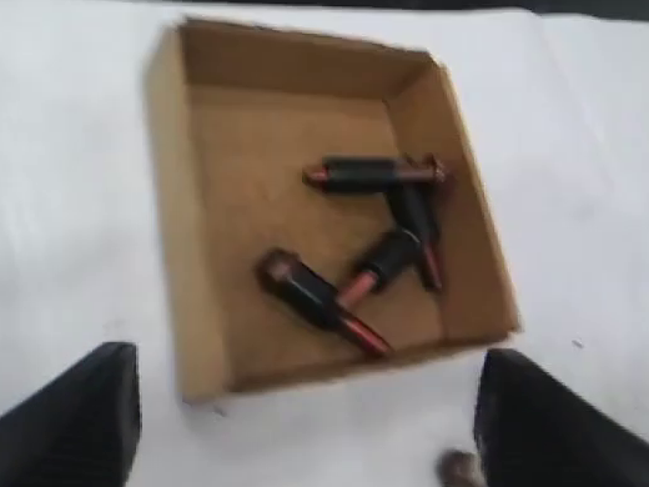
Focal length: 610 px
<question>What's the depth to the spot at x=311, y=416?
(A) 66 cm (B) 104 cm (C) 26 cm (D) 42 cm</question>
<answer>(C) 26 cm</answer>
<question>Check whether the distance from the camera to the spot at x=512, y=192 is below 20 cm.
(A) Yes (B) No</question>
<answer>(B) No</answer>
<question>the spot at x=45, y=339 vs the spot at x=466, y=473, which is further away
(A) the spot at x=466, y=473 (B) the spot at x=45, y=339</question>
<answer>(A) the spot at x=466, y=473</answer>
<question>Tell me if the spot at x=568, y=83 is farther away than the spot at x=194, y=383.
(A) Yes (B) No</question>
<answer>(A) Yes</answer>
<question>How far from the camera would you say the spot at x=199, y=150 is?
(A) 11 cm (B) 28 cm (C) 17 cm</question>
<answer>(B) 28 cm</answer>
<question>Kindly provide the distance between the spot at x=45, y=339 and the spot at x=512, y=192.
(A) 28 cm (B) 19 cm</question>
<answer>(A) 28 cm</answer>
